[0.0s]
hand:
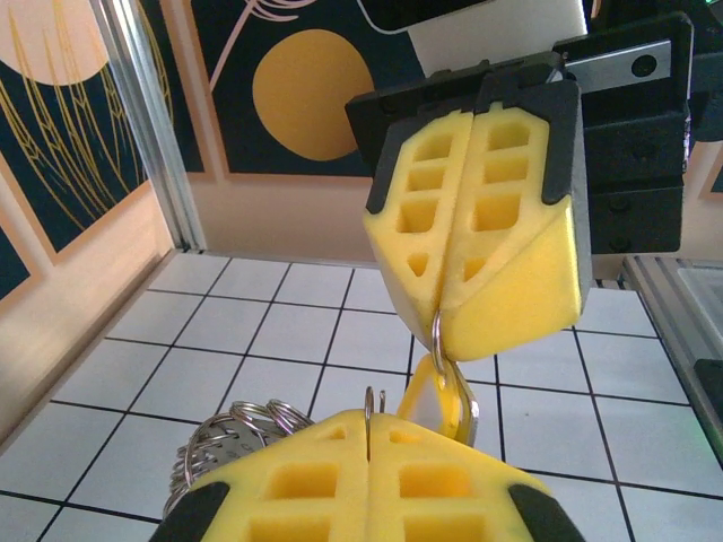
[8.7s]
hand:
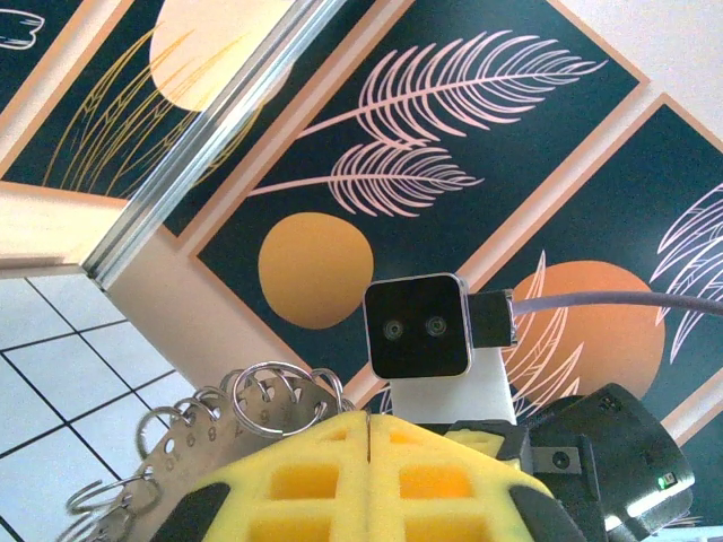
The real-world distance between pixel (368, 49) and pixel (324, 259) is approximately 31.1 cm.
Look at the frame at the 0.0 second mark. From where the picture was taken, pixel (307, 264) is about 69.5 cm away.
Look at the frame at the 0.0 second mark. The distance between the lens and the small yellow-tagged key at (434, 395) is 10.0 cm.
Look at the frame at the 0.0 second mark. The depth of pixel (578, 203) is 10.2 cm.
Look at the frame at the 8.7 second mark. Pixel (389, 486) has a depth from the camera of 6.4 cm.
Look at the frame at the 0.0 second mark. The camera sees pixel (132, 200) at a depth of 67.3 cm.
